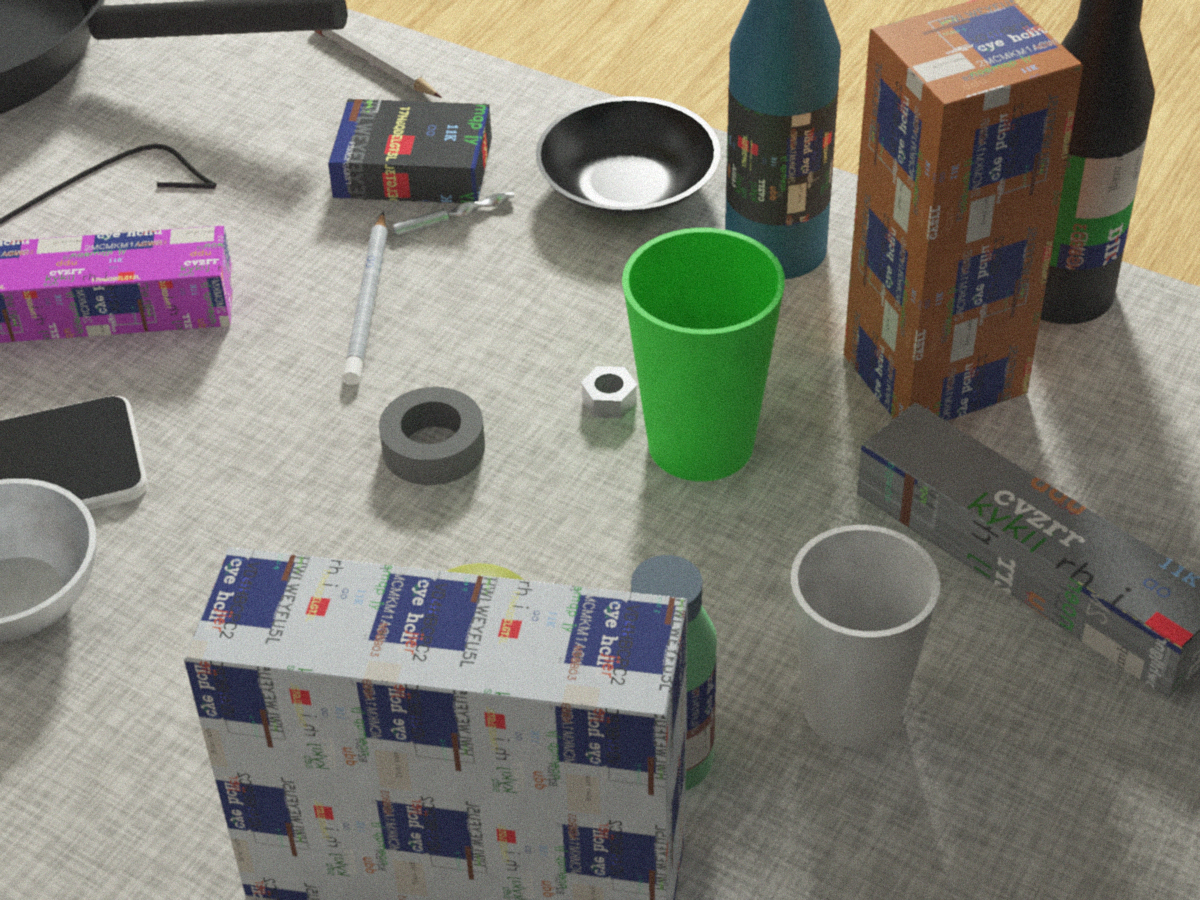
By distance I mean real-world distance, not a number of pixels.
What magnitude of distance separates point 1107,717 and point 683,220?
416mm

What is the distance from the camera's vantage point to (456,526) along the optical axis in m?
1.065

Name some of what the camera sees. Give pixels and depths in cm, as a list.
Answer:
- box (957, 204): 100.0 cm
- bowl (627, 155): 127.4 cm

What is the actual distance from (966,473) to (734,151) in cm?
23.8

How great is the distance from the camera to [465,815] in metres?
0.839

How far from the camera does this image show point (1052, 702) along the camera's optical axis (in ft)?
3.206

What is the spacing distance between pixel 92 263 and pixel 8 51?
0.281m

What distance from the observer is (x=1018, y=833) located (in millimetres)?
926

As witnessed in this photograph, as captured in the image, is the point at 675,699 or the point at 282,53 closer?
the point at 675,699

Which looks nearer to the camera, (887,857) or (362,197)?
(887,857)

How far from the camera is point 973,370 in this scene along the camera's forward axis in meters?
1.091

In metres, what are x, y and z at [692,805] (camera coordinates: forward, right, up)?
(0.941, 0.042, -0.161)

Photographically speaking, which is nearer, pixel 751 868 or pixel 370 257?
pixel 751 868

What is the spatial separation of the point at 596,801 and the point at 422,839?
0.085m

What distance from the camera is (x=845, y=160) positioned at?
264.6cm

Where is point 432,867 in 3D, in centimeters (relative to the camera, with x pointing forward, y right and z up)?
(87.1, -7.0, -17.4)

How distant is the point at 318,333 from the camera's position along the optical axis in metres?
1.172

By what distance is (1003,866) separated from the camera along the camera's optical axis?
0.914m
